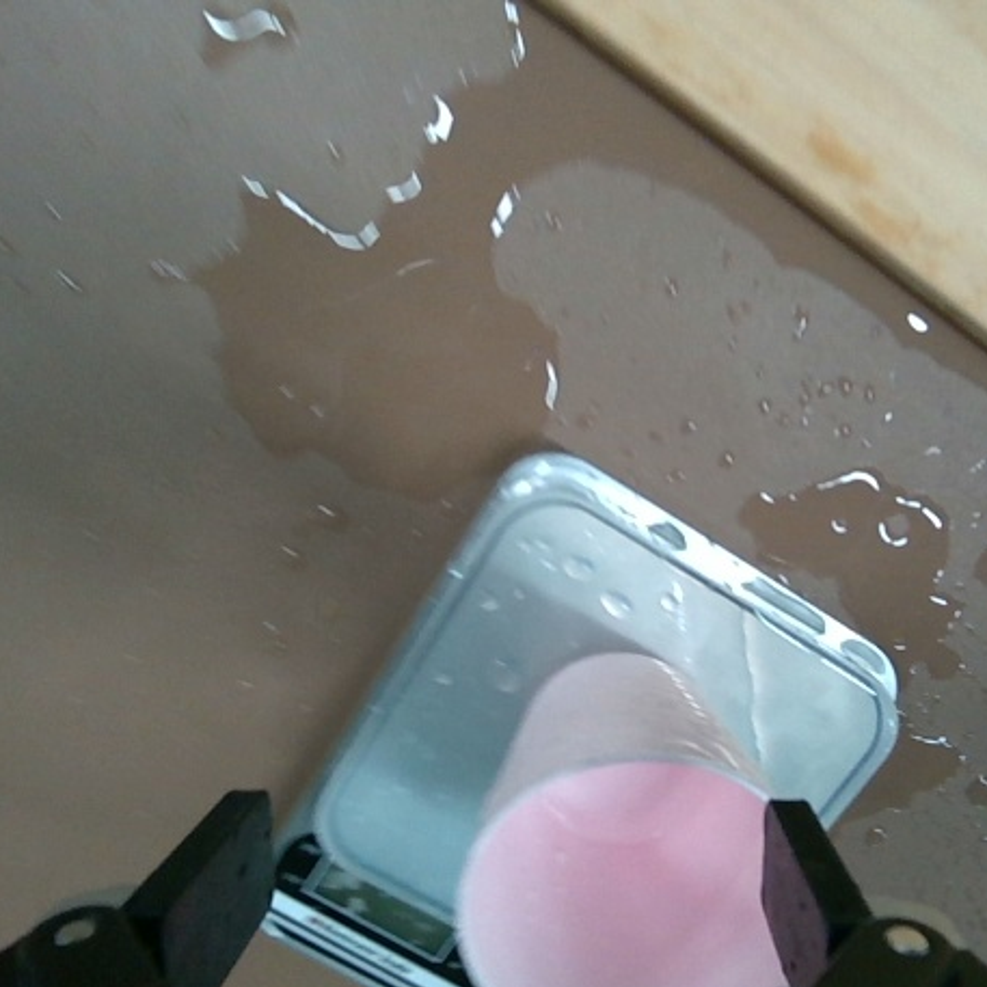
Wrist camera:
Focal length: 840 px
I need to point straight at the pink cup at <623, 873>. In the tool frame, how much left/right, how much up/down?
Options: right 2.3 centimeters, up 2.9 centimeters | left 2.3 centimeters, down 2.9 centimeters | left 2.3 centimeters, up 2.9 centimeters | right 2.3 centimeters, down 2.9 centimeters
right 2.3 centimeters, down 2.9 centimeters
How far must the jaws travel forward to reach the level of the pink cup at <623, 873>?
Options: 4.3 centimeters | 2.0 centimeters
4.3 centimeters
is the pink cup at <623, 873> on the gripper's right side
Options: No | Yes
Yes
